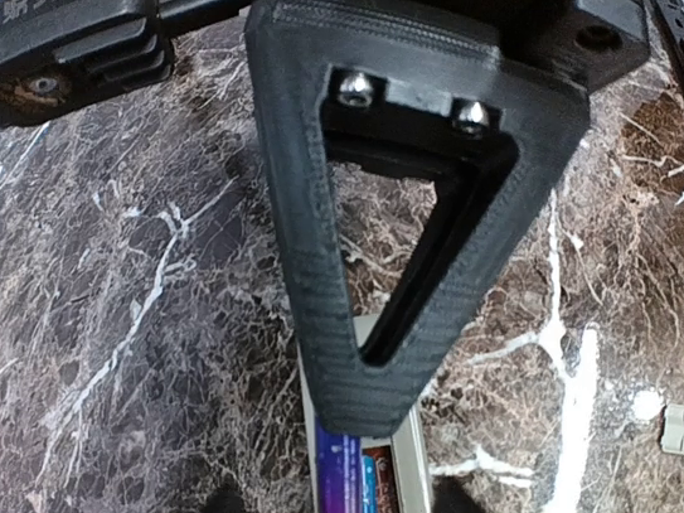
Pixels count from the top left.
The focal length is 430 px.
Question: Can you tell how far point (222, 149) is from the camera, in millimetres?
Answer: 284 mm

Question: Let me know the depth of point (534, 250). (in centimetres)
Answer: 21.4 cm

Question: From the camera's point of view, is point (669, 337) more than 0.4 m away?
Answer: no

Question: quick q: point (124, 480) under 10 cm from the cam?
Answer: no

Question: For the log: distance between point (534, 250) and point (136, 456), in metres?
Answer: 0.236 m

